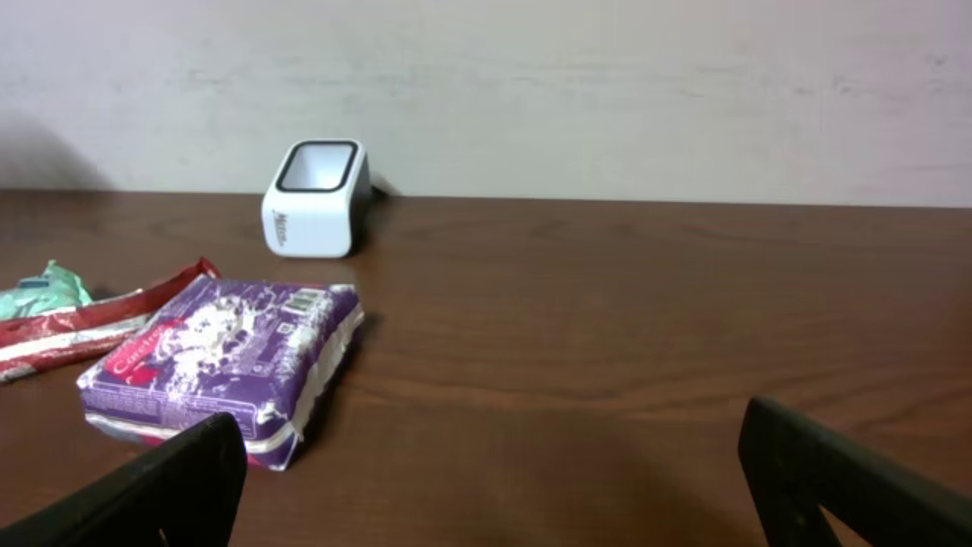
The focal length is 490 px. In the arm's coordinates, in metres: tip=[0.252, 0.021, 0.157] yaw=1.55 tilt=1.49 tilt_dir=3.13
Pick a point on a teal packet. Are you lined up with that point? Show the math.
Teal packet: at (52, 290)
Spot straight below the gripper: below the picture
Error right in the picture ≈ -0.336 m
Error up in the picture ≈ 0.251 m
Picture right, in the arm's axes = (cos(yaw), sin(yaw)) = (cos(1.55), sin(1.55)) = (0.021, 1.000)
Picture up, in the arm's axes = (-sin(yaw), cos(yaw)) = (-1.000, 0.021)
Move = error right × picture right + error up × picture up = -0.336 × (0.021, 1.000) + 0.251 × (-1.000, 0.021) = (-0.258, -0.331) m
Goal = tip + move = (0.252, 0.021) + (-0.258, -0.331) = (-0.006, -0.310) m
Length of the move = √((-0.258)² + (-0.331)²) = 0.420 m
Lined up (within 0.02 m)? 0.420 ≥ 0.02, so no
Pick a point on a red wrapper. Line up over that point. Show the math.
Red wrapper: at (63, 336)
Spot straight below the gripper: below the picture
Error right in the picture ≈ -0.309 m
Error up in the picture ≈ 0.216 m
Picture right, in the arm's axes = (cos(yaw), sin(yaw)) = (cos(1.55), sin(1.55)) = (0.021, 1.000)
Picture up, in the arm's axes = (-sin(yaw), cos(yaw)) = (-1.000, 0.021)
Move = error right × picture right + error up × picture up = -0.309 × (0.021, 1.000) + 0.216 × (-1.000, 0.021) = (-0.222, -0.304) m
Goal = tip + move = (0.252, 0.021) + (-0.222, -0.304) = (0.030, -0.283) m
Length of the move = √((-0.222)² + (-0.304)²) = 0.376 m
Lined up before moving (within 0.02 m)? 0.376 ≥ 0.02, so no
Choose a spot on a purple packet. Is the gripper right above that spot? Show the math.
Purple packet: at (237, 348)
Spot straight below the gripper: below the picture
Error right in the picture ≈ -0.145 m
Error up in the picture ≈ 0.159 m
Picture right, in the arm's axes = (cos(yaw), sin(yaw)) = (cos(1.55), sin(1.55)) = (0.021, 1.000)
Picture up, in the arm's axes = (-sin(yaw), cos(yaw)) = (-1.000, 0.021)
Move = error right × picture right + error up × picture up = -0.145 × (0.021, 1.000) + 0.159 × (-1.000, 0.021) = (-0.162, -0.142) m
Goal = tip + move = (0.252, 0.021) + (-0.162, -0.142) = (0.090, -0.121) m
Length of the move = √((-0.162)² + (-0.142)²) = 0.215 m
Lined up (within 0.02 m)? 0.215 ≥ 0.02, so no
